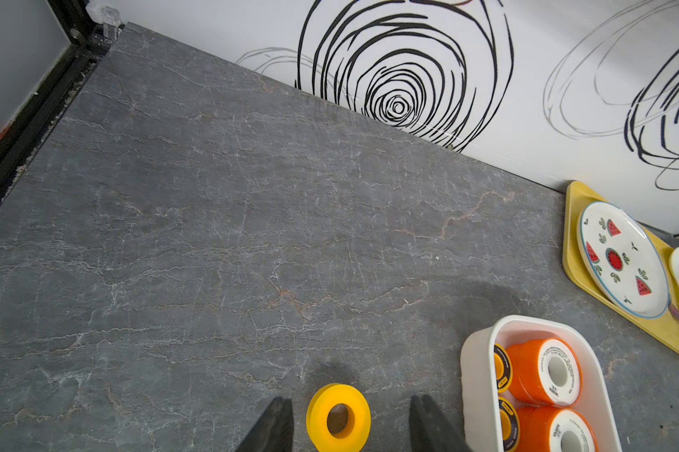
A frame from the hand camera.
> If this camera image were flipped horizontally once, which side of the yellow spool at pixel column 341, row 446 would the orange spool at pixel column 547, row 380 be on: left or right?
left
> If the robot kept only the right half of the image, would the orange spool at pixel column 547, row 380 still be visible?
yes
